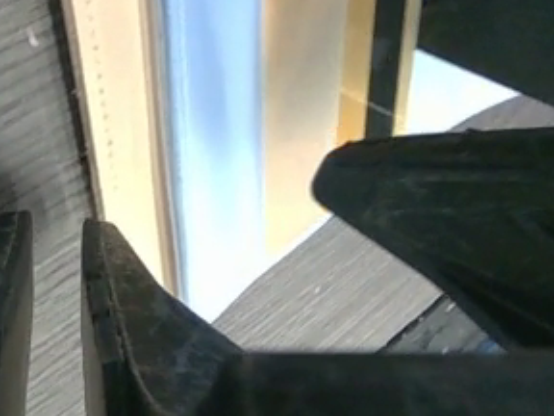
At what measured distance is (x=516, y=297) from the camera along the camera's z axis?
0.16 meters

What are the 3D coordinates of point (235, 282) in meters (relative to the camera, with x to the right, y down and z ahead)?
(-0.010, 0.017, 0.200)

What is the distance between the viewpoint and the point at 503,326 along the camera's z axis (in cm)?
16.3

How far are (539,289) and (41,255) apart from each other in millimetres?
87

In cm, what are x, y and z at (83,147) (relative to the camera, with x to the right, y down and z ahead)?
(-3.5, -1.1, 15.0)

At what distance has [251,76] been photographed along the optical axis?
0.547 ft

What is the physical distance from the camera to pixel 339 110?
0.654 ft

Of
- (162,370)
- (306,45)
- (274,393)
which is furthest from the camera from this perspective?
(306,45)

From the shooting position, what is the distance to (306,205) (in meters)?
0.21

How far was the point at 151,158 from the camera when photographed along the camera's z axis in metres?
0.16

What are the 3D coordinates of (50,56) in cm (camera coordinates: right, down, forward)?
(-3.7, -2.5, 13.4)

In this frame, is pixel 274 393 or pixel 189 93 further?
pixel 189 93

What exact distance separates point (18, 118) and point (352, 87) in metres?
0.09

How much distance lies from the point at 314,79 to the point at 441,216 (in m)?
0.04

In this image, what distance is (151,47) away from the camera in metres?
0.14

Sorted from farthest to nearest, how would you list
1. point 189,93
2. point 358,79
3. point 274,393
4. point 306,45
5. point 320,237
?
point 320,237 > point 358,79 > point 306,45 > point 189,93 > point 274,393

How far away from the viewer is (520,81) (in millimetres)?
206

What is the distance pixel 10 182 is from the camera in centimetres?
14.0

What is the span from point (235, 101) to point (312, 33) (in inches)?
0.94

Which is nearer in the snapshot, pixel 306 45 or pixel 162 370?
pixel 162 370

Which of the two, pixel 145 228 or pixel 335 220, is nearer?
pixel 145 228

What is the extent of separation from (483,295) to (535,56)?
65mm

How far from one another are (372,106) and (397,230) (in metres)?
0.06
